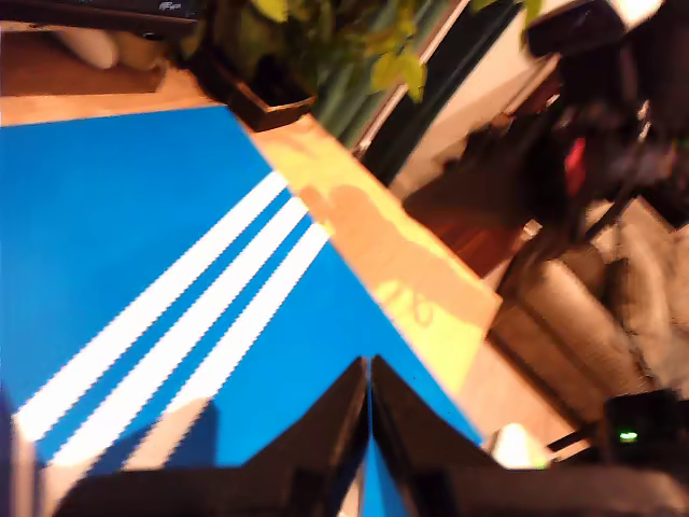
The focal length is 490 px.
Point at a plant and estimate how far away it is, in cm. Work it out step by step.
Position in the image: (340, 38)
Endpoints: (182, 50), (412, 50)
Apparent size = 412 - 182 = 230 px
True size ≈ 28.7 cm
Distance from the camera = focal length · true size / apparent size = 490 · 28.7 / 230 = 61.1 cm
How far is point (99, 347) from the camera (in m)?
0.227
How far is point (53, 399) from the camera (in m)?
0.203
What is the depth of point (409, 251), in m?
0.667
